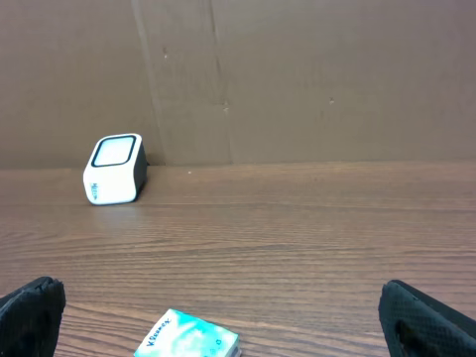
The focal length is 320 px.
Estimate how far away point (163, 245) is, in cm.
43.3
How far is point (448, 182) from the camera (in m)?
0.483
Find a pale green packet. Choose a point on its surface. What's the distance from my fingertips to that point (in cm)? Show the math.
Where the fingertips would meet: at (226, 295), depth: about 9.5 cm
Pale green packet: at (182, 336), depth: about 26.5 cm
Ahead = object depth - fingertip depth = 26.5 - 9.5 = 17.0 cm
Right of the fingertips: about -3.6 cm
Down from the fingertips: about 9.7 cm
Straight-line distance = sqrt(ahead^2 + right^2 + down^2) = sqrt(17.0^2 + (-3.6)^2 + 9.7^2) = 19.9 cm
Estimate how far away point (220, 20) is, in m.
0.543
